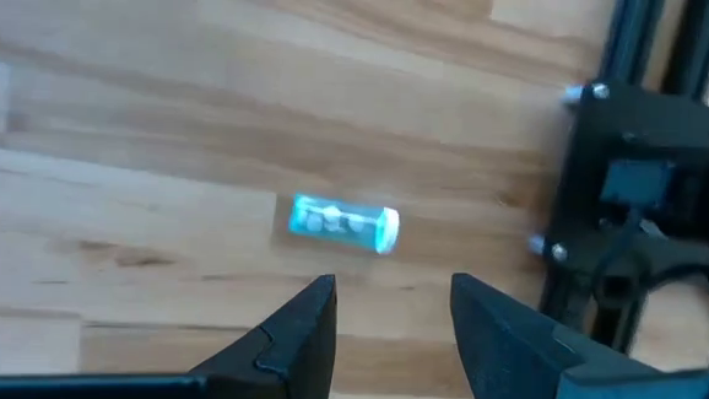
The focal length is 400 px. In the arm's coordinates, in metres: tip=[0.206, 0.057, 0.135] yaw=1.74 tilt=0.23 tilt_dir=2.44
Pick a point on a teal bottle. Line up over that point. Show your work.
Teal bottle: pixel (344, 224)
Spot straight below the gripper: (338, 203)
Gap right in the image ≈ 0.003 m
Gap up in the image ≈ -0.013 m
Image right, in the arm's axes = (cos(yaw), sin(yaw)) = (cos(1.74), sin(1.74)) = (-0.168, 0.986)
Image up, in the arm's axes = (-sin(yaw), cos(yaw)) = (-0.986, -0.168)
Move = gap right × image right + gap up × image up = 0.003 × (-0.168, 0.986) + (-0.013) × (-0.986, -0.168) = (0.012, 0.005) m
Target = tip + move = (0.206, 0.057) + (0.012, 0.005) = (0.218, 0.062) m
Distance to move = √(0.012² + 0.005²) = 0.013 m
Lined up already (within 0.02 m)? 0.013 < 0.02, so yes
